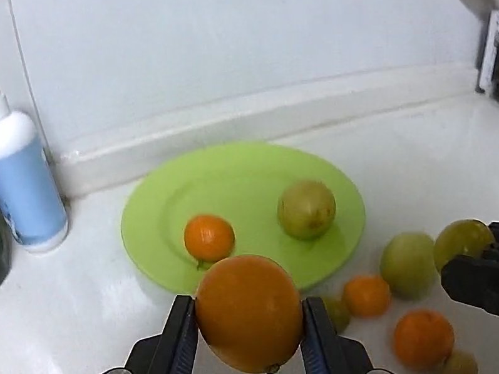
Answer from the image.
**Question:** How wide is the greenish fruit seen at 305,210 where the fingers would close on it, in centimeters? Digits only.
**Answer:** 4.8

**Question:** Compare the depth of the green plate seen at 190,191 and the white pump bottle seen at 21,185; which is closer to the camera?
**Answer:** white pump bottle

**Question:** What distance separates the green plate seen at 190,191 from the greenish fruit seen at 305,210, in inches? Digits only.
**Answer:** 5.4

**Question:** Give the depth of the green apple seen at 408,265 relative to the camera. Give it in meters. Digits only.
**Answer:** 0.264

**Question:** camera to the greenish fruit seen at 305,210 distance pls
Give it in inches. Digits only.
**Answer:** 12.1

